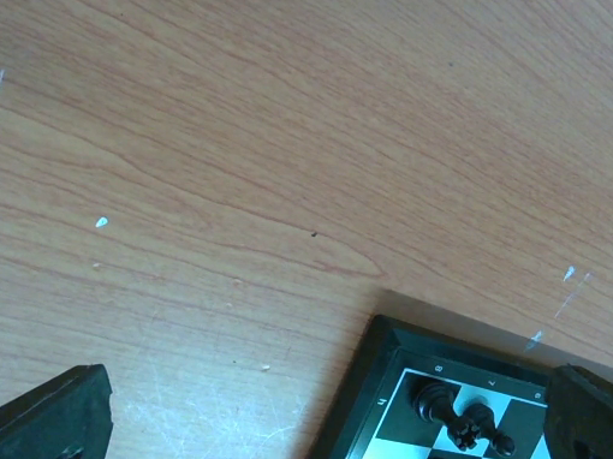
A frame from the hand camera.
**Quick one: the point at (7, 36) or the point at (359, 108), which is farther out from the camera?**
the point at (359, 108)

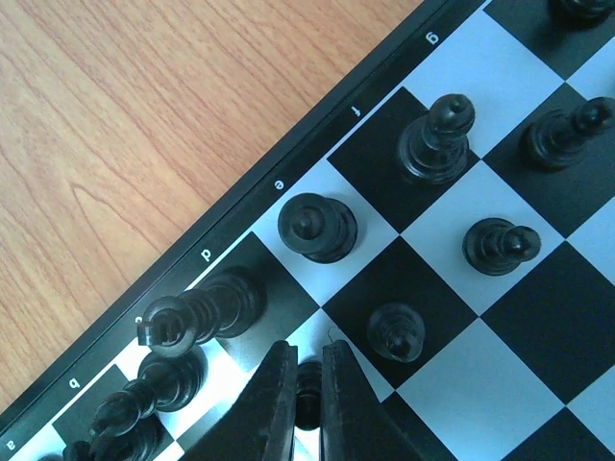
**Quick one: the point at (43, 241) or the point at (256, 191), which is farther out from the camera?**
the point at (43, 241)

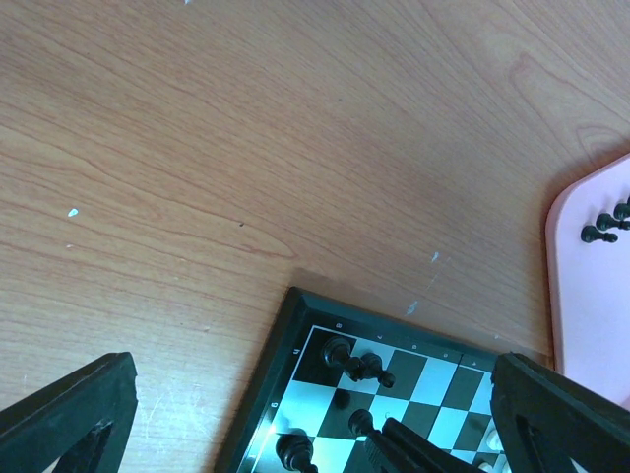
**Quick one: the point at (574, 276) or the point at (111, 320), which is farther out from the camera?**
the point at (574, 276)

